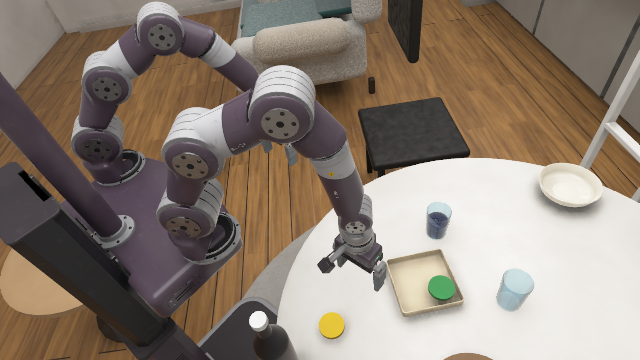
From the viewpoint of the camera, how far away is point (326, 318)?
103.7 centimetres

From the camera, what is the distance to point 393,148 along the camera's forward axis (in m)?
1.89

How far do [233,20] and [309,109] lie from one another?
14.433 ft

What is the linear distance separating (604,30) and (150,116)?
3.42m

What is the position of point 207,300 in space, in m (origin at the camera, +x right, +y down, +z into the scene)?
(-0.586, 0.628, 1.971)

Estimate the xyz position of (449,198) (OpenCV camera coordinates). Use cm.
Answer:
(43.9, 6.3, 128.4)

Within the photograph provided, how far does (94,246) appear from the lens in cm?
70.2

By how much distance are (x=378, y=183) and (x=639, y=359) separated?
0.83 metres

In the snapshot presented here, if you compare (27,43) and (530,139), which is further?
(27,43)

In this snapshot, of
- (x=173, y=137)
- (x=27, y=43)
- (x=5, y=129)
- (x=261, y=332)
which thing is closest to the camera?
(x=173, y=137)

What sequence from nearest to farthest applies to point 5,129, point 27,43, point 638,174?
point 5,129, point 638,174, point 27,43

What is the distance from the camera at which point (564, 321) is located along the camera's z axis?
0.97m

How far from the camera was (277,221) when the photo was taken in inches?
89.59

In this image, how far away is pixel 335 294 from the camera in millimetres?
1095

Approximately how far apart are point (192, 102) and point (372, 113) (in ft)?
6.14

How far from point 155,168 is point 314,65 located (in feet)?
6.29

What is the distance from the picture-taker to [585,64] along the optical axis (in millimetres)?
2697

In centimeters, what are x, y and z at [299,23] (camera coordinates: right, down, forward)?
(-13.2, -100.5, 243.1)

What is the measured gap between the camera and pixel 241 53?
101.12 inches

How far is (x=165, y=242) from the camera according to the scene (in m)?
0.80

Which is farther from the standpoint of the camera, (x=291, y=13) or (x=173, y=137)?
(x=291, y=13)

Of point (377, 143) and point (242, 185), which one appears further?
point (242, 185)

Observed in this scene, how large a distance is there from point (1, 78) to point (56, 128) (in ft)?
10.78
